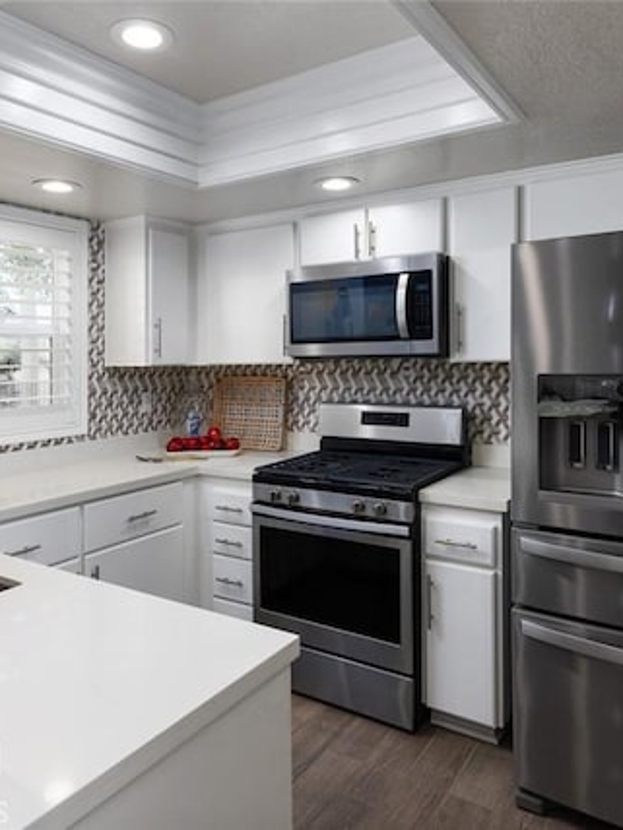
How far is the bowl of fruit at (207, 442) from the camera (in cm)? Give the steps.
Edges: (165, 445), (240, 440)
Actual size ≈ 38.0 cm
Size in pixels = √((240 - 165)² + (445 - 440)²) = 75 px
Focal length ≈ 680 px
Depth = focal length · actual size / size in pixels = 680 · 38.0 / 75 = 344.5 cm
